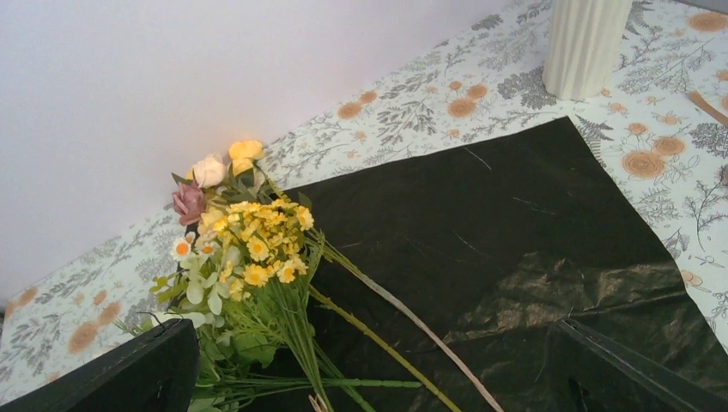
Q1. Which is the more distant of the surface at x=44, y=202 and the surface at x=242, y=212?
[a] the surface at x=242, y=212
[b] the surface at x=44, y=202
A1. b

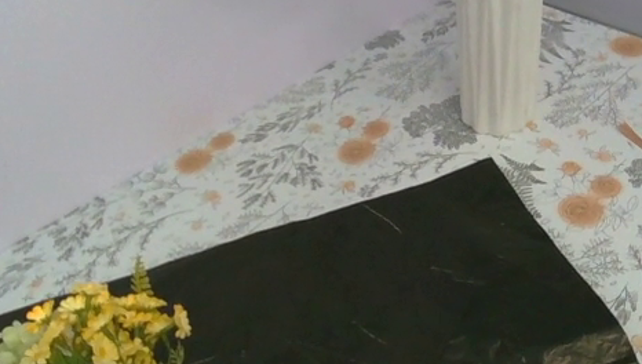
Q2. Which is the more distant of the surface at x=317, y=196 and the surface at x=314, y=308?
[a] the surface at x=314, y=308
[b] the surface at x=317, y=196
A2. b

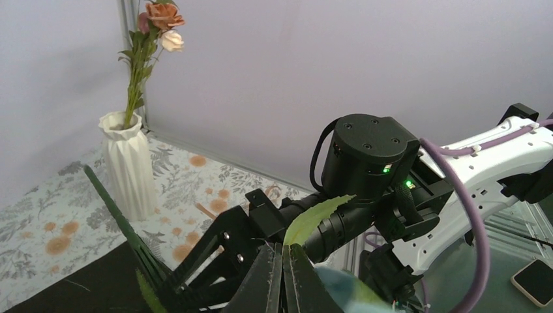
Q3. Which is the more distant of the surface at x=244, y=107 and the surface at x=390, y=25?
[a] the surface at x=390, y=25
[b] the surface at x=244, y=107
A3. b

